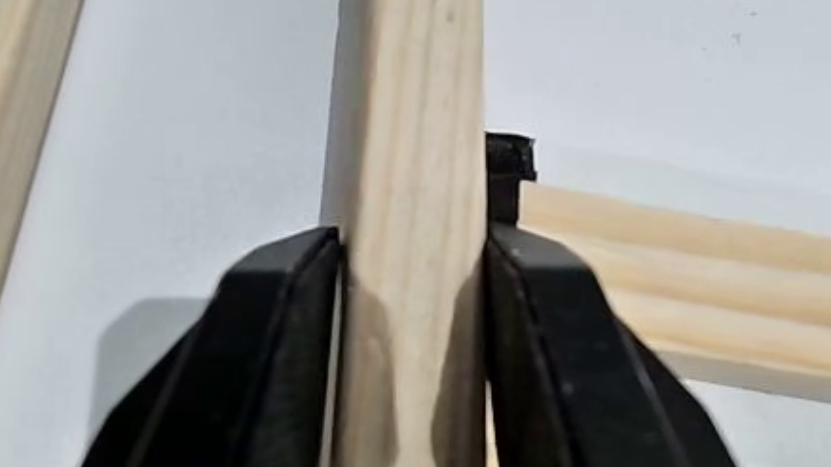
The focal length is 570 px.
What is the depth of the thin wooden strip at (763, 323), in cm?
12.3
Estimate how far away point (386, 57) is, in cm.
10.4
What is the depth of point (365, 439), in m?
0.081
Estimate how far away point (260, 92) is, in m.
0.136
